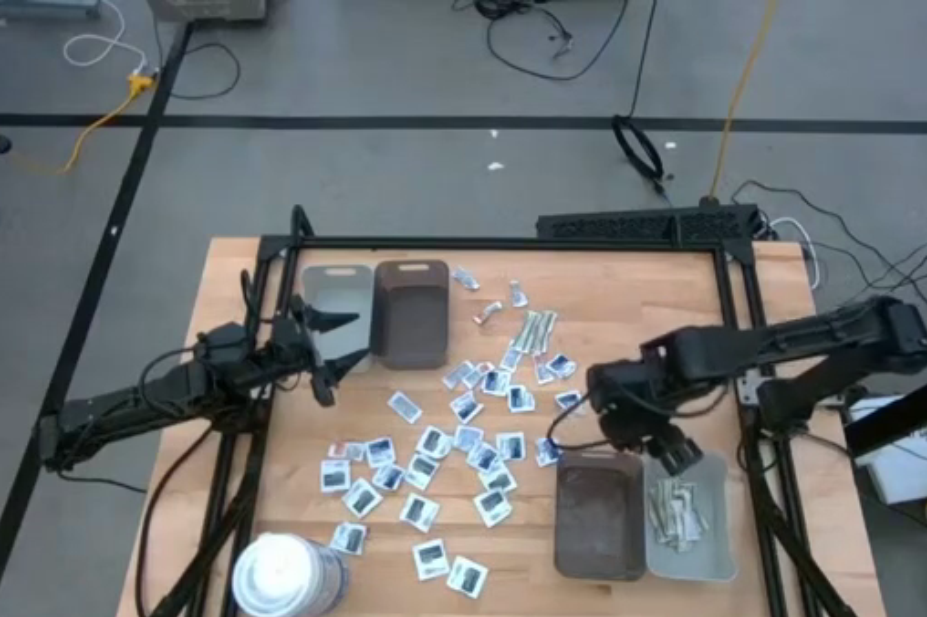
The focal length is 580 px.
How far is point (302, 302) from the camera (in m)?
0.91
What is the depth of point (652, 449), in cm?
81.2
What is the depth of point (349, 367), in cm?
90.5
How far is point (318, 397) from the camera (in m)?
0.84
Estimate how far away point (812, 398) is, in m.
0.84
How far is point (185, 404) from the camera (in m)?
0.85
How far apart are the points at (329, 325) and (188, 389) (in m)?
0.22
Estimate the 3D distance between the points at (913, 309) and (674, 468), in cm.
34.1
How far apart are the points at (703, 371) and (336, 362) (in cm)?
52.6
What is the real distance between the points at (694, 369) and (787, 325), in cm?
11.8
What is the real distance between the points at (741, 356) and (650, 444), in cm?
21.8
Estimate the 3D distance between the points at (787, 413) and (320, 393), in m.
0.70
